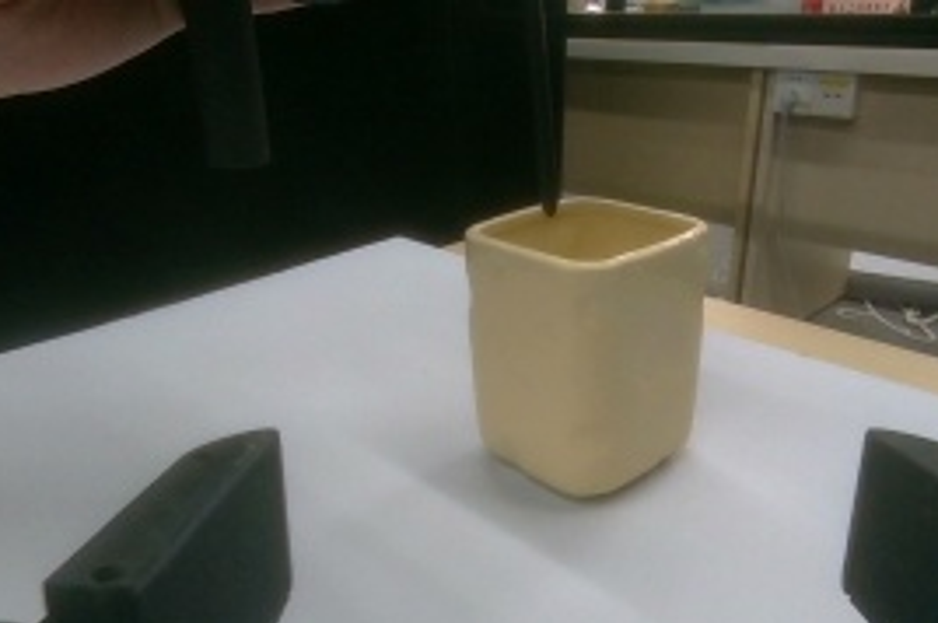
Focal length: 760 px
1. Along its longest axis, how long is the cup @ (586, 274)? Round it.
about 0.14 m
2. teleop here, will the cup @ (586, 274) fit between the pads at 0.059 m open?
no
